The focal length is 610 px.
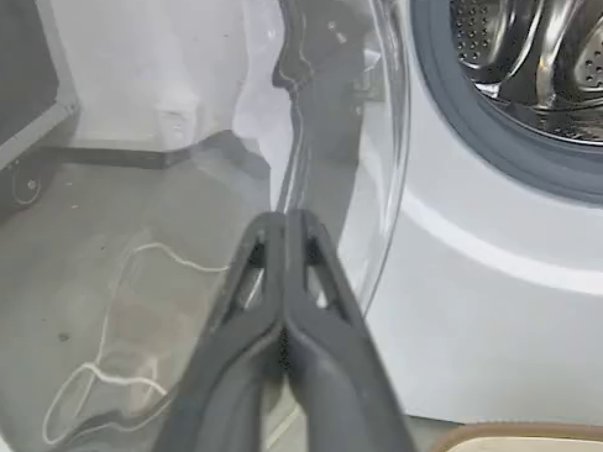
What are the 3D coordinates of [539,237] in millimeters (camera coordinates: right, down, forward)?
(207, 11, 528)

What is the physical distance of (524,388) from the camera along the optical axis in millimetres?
613

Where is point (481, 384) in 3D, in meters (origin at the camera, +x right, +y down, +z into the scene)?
(0.183, 0.163, 0.625)

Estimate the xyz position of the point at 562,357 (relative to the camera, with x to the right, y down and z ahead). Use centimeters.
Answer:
(24.8, 12.5, 57.7)

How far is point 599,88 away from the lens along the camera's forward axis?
794 millimetres

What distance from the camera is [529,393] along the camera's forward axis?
61.6cm

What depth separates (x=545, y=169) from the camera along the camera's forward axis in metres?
0.495

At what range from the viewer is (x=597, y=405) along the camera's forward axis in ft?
1.974

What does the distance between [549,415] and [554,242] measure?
0.208 metres

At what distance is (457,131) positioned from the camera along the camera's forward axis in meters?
0.493

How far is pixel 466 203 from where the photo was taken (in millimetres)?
527

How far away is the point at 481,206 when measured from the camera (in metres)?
0.525

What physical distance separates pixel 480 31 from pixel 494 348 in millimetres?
444

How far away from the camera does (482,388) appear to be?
628 mm
